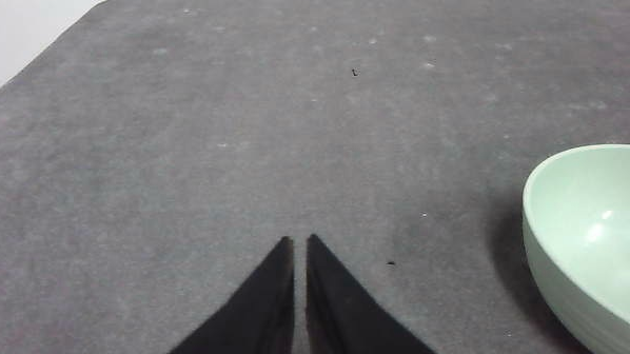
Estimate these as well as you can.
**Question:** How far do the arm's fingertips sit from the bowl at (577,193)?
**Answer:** 20.5 centimeters

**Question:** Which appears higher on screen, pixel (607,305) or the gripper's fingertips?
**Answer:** the gripper's fingertips

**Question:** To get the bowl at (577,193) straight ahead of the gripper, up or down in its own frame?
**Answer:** down

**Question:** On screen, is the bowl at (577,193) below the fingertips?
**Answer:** no

